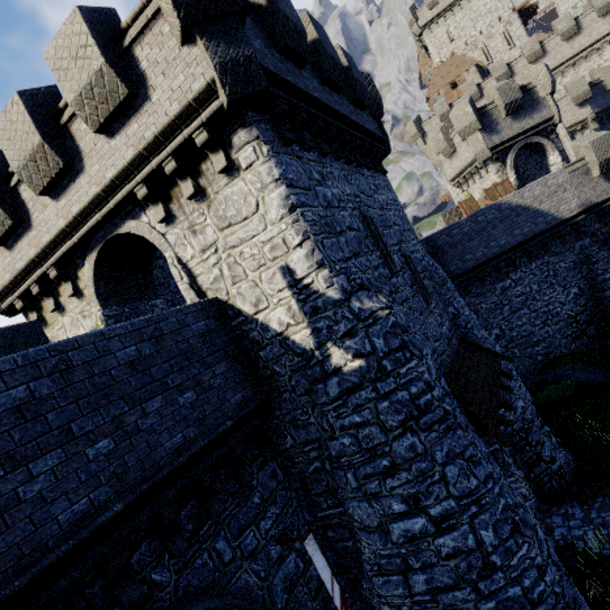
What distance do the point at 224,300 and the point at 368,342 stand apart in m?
3.47

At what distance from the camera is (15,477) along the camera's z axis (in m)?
5.02

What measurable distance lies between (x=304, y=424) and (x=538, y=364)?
18722 millimetres

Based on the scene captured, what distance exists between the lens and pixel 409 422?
8184 millimetres

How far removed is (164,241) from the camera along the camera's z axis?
391 inches

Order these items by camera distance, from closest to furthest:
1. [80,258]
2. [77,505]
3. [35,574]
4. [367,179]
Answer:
[35,574], [77,505], [80,258], [367,179]

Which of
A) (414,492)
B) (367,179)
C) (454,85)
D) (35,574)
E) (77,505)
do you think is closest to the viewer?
(35,574)

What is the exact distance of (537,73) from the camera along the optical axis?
2710 centimetres

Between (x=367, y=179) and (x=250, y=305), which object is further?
(x=367, y=179)

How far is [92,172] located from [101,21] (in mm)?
2953

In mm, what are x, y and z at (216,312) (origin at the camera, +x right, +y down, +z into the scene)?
(-1967, 183, 9395)

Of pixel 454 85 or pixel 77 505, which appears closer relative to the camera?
pixel 77 505

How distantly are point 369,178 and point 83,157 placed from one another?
27.9 feet

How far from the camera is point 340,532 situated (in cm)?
950

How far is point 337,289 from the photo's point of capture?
8.51 m

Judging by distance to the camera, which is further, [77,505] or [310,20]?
[310,20]

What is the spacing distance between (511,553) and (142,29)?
486 inches

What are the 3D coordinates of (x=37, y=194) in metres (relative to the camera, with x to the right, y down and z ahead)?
(-6.47, -2.65, 10.43)

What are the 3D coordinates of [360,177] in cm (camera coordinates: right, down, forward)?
(175, -395, 1336)

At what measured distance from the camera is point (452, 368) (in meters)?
11.8

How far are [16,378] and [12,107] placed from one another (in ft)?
24.3

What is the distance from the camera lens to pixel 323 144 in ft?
38.0

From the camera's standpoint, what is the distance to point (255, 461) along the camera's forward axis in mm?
9013
